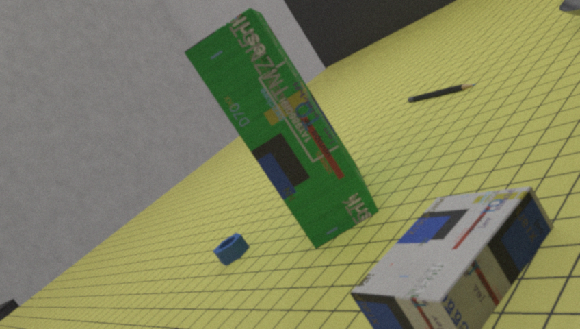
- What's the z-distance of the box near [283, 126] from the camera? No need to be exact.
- About 47 cm from the camera.
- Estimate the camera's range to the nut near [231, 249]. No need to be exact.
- Roughly 59 cm from the viewpoint.
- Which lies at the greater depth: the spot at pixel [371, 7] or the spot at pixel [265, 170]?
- Looks like the spot at pixel [371, 7].
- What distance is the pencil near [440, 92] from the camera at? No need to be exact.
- About 69 cm from the camera.
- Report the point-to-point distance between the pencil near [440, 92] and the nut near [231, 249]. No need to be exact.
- They're about 31 cm apart.
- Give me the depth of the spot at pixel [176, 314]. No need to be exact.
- Depth: 55 cm.
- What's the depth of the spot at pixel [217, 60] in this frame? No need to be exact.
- Approximately 45 cm.
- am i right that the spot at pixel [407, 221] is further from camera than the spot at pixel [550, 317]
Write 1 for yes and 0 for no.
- 1
